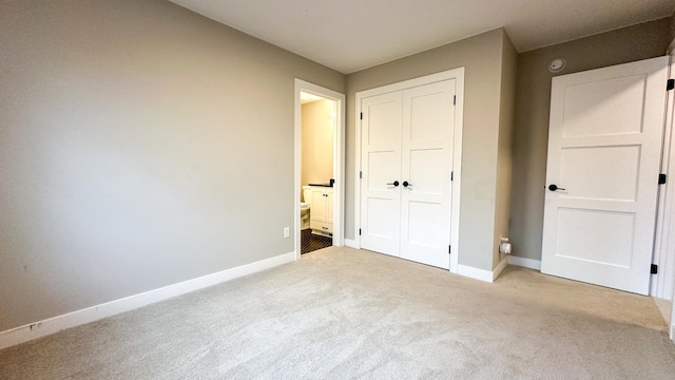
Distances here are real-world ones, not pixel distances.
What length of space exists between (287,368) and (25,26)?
2.55 m

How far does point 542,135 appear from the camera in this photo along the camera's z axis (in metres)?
2.99

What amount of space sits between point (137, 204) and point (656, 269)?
4.45 metres

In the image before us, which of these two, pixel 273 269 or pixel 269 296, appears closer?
pixel 269 296

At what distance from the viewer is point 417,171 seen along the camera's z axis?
320cm

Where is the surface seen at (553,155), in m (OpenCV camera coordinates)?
(2.28, -0.36, 2.83)

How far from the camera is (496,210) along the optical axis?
268 centimetres

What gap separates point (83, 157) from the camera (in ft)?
6.08

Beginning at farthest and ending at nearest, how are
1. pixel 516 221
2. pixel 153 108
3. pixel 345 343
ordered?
pixel 516 221
pixel 153 108
pixel 345 343

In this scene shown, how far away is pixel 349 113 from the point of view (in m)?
3.80

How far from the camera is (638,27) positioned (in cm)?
247

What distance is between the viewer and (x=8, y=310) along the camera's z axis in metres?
1.65

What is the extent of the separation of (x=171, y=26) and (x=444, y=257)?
3.41 metres

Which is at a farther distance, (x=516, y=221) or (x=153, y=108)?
(x=516, y=221)

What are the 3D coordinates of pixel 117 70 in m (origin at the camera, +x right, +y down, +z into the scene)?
(-1.60, -0.87, 1.95)

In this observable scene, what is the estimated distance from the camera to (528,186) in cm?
310

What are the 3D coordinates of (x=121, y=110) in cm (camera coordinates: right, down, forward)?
(-160, -59, 199)

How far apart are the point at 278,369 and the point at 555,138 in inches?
130

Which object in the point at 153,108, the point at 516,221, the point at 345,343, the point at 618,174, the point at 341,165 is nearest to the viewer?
the point at 345,343

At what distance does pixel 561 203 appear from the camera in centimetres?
280

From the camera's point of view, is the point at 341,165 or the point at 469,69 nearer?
the point at 469,69

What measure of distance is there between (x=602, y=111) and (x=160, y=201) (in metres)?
4.10

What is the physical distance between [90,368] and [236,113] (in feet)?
6.98
